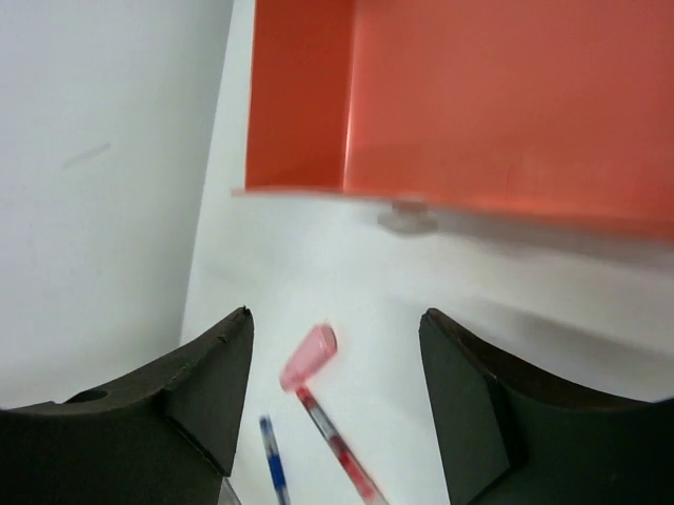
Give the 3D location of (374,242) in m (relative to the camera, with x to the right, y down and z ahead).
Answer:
(0.022, -0.011, 0.305)

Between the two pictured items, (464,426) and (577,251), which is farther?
(577,251)

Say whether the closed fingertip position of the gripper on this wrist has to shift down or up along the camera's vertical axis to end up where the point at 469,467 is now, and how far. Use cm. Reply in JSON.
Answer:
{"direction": "down", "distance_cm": 2.7}

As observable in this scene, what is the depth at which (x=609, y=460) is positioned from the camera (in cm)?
5.2

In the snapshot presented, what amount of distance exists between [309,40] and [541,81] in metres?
0.12

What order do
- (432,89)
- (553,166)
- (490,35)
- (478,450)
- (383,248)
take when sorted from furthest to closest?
1. (383,248)
2. (432,89)
3. (490,35)
4. (553,166)
5. (478,450)

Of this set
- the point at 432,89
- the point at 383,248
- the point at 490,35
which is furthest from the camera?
the point at 383,248

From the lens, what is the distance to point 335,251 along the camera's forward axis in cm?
34.4

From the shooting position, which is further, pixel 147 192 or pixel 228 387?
pixel 147 192

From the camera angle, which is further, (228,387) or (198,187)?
(198,187)

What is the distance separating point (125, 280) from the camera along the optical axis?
2.296 feet

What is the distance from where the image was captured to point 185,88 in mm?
691

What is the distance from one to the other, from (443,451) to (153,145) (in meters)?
0.70

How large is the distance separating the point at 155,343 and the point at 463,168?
2.385ft

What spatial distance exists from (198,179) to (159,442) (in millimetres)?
719

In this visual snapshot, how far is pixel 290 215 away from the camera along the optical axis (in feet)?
1.36

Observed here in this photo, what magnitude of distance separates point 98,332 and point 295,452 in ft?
1.64

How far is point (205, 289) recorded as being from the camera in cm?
59.7

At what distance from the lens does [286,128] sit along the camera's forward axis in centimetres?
21.3

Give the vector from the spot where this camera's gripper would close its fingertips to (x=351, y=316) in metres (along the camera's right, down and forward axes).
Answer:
(0.008, 0.023, 0.168)

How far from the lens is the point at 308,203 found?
15.27 inches

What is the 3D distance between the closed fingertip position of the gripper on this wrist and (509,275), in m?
0.11

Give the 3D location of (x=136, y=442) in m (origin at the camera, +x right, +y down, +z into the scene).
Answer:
(-0.032, 0.028, 0.063)

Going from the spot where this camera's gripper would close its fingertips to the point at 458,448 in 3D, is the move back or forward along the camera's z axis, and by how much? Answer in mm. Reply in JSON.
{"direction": "back", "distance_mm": 45}

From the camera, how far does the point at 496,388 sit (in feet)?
0.26

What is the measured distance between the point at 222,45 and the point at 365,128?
61.6cm

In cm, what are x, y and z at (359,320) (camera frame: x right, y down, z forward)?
(1.1, 4.7, 30.8)
